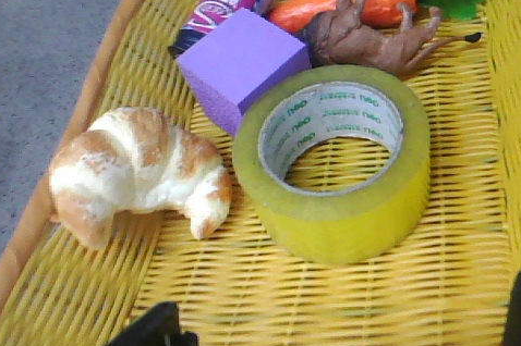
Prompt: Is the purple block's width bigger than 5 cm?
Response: Yes

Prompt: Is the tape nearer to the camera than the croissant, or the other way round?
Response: croissant

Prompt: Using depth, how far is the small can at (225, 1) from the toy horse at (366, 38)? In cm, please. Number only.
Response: 10.0

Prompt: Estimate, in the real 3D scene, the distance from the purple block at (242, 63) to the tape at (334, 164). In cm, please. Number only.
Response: 8.6

